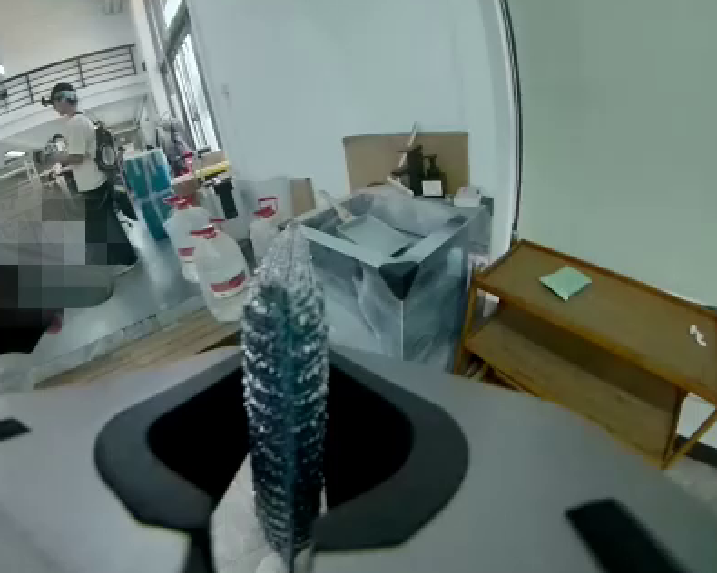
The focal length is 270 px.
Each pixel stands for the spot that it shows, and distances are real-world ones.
Question: Please determine how far apart the spot at pixel (483, 223) and the spot at pixel (71, 363) are. Tell me briefly.
Answer: Close to 2107 mm.

Question: What is the direct line distance between the spot at pixel (432, 307) and the spot at pixel (184, 347)? Tell me briefly.
Answer: Roughly 1203 mm in a straight line.

Question: What's the distance to the spot at pixel (329, 233) from the camera position? Answer in a sentence.
Answer: I'd estimate 980 mm.

Question: What is the distance between the camera and the spot at pixel (336, 133)? Tell me briefly.
Answer: 1169 mm or so.

Question: Need the farther of the spot at pixel (432, 307) and the spot at pixel (184, 347) from the camera. Answer in a sentence.
Answer: It would be the spot at pixel (184, 347).

